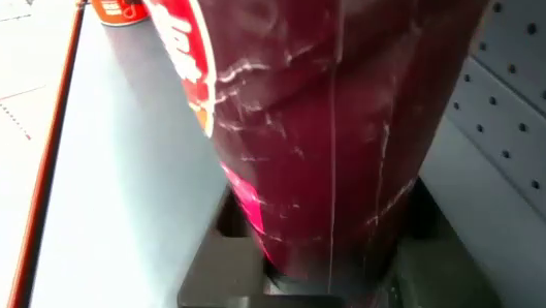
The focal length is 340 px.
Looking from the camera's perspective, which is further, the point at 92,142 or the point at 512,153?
the point at 92,142

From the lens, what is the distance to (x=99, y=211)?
218 millimetres

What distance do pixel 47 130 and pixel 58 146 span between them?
0.88 inches

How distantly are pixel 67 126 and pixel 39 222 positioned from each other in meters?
0.08

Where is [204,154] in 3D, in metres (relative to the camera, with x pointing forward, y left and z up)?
(0.243, 0.047, 0.000)

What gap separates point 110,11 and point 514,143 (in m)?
0.38

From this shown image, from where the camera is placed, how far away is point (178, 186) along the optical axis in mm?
227

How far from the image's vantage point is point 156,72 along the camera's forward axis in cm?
30.9

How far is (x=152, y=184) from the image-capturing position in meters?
0.23

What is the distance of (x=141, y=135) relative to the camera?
0.845 feet

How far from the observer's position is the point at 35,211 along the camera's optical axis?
0.23 meters

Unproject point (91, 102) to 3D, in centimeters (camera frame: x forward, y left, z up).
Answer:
(28.7, 14.8, 4.2)

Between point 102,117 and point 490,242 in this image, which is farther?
point 102,117

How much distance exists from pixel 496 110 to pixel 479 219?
72 millimetres

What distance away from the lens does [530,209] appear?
7.91 inches

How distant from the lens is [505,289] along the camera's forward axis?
0.17 metres

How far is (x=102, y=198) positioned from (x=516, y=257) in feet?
0.82

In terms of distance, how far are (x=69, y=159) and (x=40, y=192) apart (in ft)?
0.09

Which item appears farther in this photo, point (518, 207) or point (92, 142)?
point (92, 142)

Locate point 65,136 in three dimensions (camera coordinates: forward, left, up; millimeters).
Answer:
(265, 156, 13)

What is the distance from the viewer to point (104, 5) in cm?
35.5
